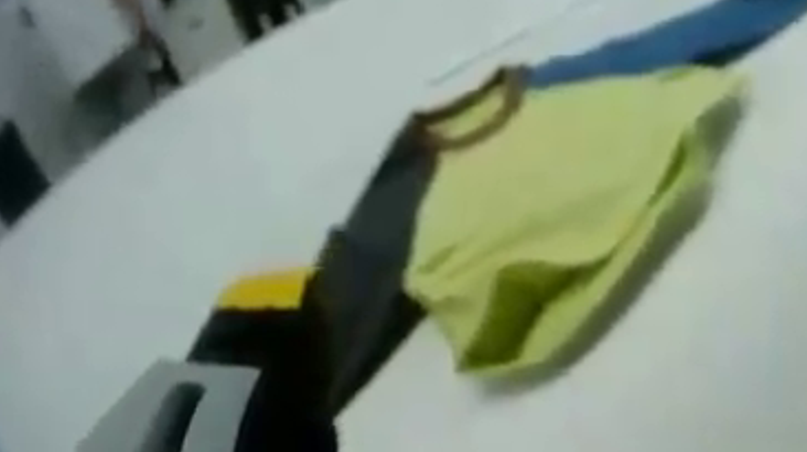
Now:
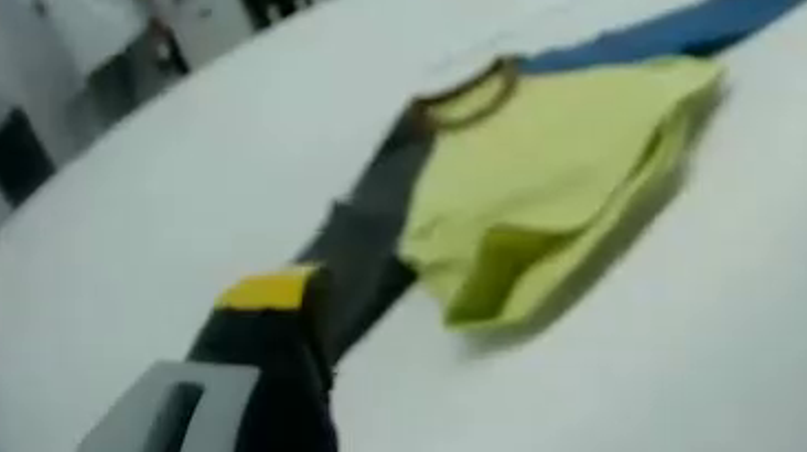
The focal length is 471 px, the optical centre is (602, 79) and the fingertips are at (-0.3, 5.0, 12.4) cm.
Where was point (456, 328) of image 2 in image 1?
[470, 372]
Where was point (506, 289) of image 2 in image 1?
[523, 330]
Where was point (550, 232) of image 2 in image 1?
[568, 267]
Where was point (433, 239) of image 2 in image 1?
[441, 273]
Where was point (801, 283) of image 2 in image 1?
out of view
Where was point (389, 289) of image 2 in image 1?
[395, 329]
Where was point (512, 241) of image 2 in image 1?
[528, 278]
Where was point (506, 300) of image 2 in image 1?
[523, 342]
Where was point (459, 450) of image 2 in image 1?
out of view
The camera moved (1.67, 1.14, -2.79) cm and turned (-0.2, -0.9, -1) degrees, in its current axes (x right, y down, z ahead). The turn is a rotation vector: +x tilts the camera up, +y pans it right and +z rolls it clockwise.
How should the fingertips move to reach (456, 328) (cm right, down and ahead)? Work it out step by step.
Same point in image 1: (470, 372)
Lens distortion: too large to triangulate
Depth ≈ 25.6 cm
Right of the camera ≈ -9.2 cm
Down from the camera ≈ 15.7 cm
From the fingertips = (right, down, depth) - fingertips = (-9.2, 15.7, 25.6) - (-0.3, 5.0, 12.4) = (-8.9, 10.7, 13.2) cm
Between the fingers? no
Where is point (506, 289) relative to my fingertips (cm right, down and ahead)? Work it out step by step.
Same point in image 1: (523, 330)
Lens distortion: too large to triangulate
Depth ≈ 28.3 cm
Right of the camera ≈ -6.3 cm
Down from the camera ≈ 13.8 cm
From the fingertips = (right, down, depth) - fingertips = (-6.3, 13.8, 28.3) - (-0.3, 5.0, 12.4) = (-6.0, 8.8, 15.9) cm
Between the fingers? no
